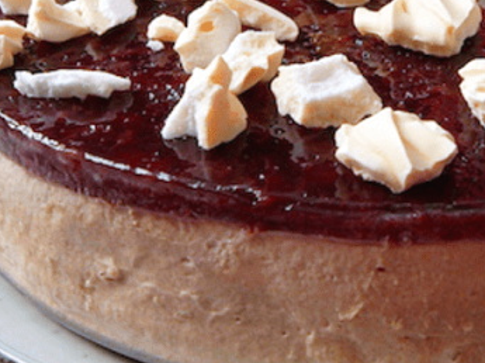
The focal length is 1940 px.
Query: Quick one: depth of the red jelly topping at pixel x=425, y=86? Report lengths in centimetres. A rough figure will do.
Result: 49cm
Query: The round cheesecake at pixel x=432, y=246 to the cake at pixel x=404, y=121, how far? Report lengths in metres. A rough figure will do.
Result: 0.03m
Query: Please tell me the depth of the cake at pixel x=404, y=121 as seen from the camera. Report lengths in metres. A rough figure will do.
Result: 0.46m
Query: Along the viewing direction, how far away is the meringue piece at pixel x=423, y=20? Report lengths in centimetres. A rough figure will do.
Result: 51cm
